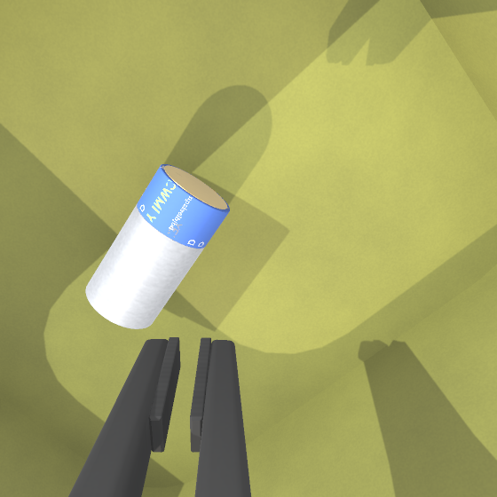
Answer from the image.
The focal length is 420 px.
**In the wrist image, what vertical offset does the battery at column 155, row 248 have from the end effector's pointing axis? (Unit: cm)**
1 cm up

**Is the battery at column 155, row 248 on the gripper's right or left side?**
Left

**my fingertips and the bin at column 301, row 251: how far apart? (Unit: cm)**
7 cm

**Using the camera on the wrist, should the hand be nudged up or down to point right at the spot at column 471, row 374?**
Down

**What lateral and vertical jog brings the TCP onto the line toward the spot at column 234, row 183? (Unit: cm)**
1 cm to the right, 2 cm up

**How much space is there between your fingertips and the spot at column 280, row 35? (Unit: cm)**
10 cm

